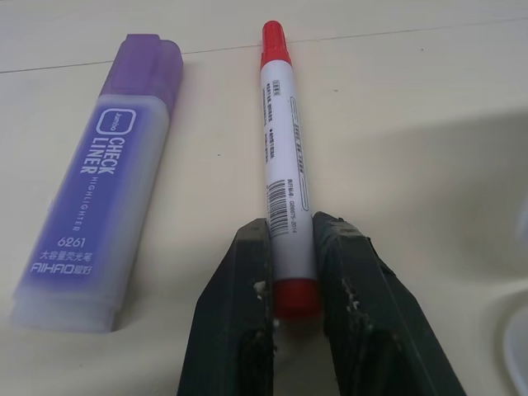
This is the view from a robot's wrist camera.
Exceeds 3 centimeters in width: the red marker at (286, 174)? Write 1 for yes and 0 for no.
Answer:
0
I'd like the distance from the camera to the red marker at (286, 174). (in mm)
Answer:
It's about 103 millimeters away.
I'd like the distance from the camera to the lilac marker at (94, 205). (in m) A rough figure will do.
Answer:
Around 0.09 meters.
